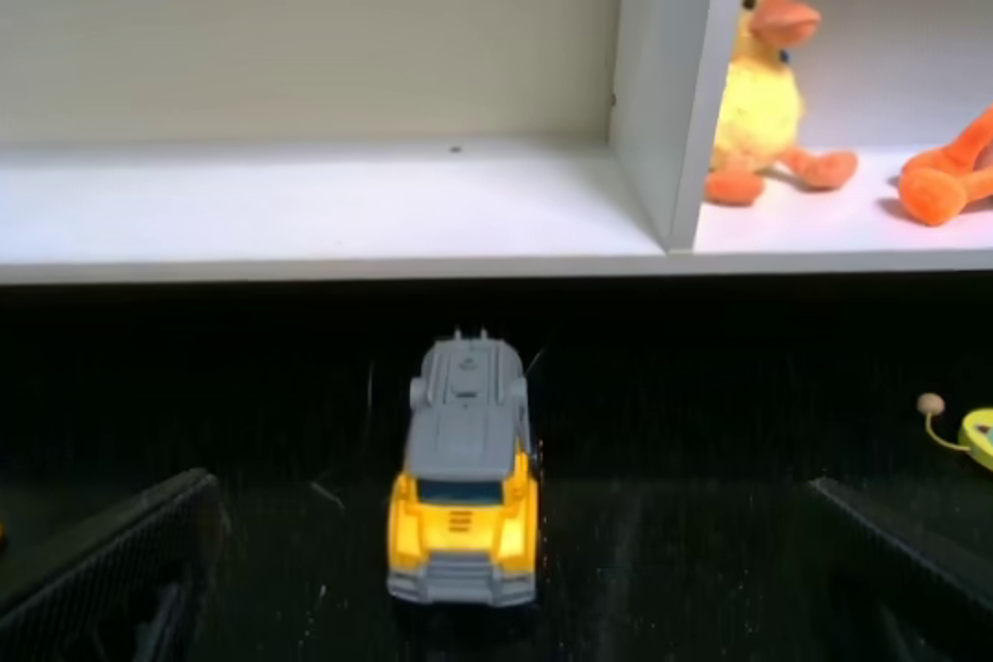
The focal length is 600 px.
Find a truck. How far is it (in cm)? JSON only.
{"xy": [460, 532], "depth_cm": 21.6}
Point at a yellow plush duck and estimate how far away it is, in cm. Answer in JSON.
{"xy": [754, 144], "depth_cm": 33.8}
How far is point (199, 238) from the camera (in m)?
0.316
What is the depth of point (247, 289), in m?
0.452
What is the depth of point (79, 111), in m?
0.453
